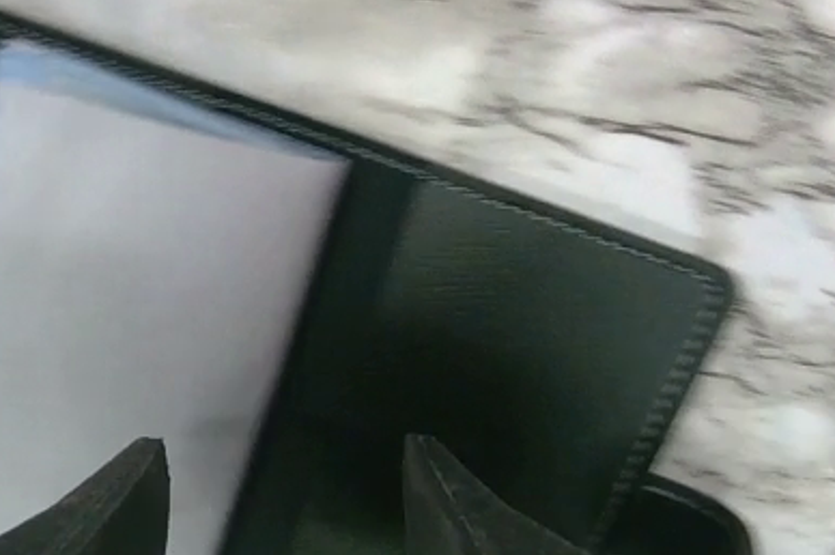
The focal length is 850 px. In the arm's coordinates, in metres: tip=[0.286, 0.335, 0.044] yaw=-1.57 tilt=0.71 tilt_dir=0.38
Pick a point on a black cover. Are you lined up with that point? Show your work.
Black cover: pixel (476, 317)
Where the gripper would land if lowered vertically: (326, 413)
Offset right in the image ≈ 0.030 m
Offset up in the image ≈ 0.021 m
Image right, in the arm's axes = (cos(yaw), sin(yaw)) = (cos(-1.57), sin(-1.57)) = (0.001, -1.000)
Image up, in the arm's axes = (-sin(yaw), cos(yaw)) = (1.000, 0.001)
Move = offset right × image right + offset up × image up = 0.030 × (0.001, -1.000) + 0.021 × (1.000, 0.001) = (0.021, -0.030) m
Target = tip + move = (0.286, 0.335) + (0.021, -0.030) = (0.307, 0.305) m
Length of the move = √(0.021² + (-0.030)²) = 0.037 m
Lined up (within 0.02 m)? 0.037 ≥ 0.02, so no
